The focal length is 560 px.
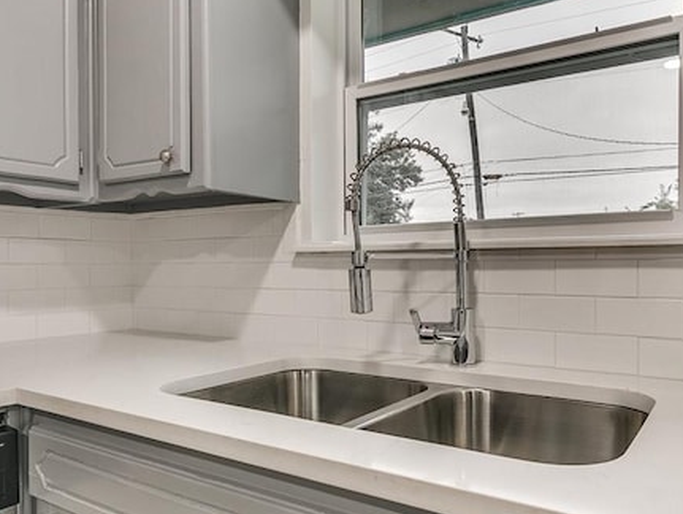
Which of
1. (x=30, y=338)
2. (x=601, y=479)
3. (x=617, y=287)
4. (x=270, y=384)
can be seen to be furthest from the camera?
(x=30, y=338)

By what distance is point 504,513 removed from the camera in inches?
23.1

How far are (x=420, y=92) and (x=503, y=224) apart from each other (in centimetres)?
50

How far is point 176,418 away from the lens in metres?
0.94

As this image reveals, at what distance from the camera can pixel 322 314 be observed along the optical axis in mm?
1627

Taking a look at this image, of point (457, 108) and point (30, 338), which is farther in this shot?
point (30, 338)

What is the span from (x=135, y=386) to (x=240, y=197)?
0.73 meters

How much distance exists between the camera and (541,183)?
139cm

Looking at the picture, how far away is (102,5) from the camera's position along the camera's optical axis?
67.2 inches

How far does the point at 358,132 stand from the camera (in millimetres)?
1737

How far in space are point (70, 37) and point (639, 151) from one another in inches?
61.7

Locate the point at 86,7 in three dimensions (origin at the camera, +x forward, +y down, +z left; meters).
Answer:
(1.73, -0.73, 0.74)

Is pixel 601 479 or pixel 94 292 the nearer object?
pixel 601 479

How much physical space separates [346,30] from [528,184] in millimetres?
784

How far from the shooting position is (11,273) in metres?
1.87

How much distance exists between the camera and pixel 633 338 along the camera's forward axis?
112 cm

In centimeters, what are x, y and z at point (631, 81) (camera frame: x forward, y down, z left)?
(127, -42, -69)

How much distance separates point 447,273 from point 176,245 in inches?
41.7

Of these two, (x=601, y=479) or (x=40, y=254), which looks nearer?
(x=601, y=479)

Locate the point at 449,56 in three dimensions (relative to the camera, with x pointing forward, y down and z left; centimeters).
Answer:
(158, -57, -31)

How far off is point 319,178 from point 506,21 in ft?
2.26

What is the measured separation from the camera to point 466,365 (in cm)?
128

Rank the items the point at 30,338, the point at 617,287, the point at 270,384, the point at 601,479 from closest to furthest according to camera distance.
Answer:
the point at 601,479, the point at 617,287, the point at 270,384, the point at 30,338
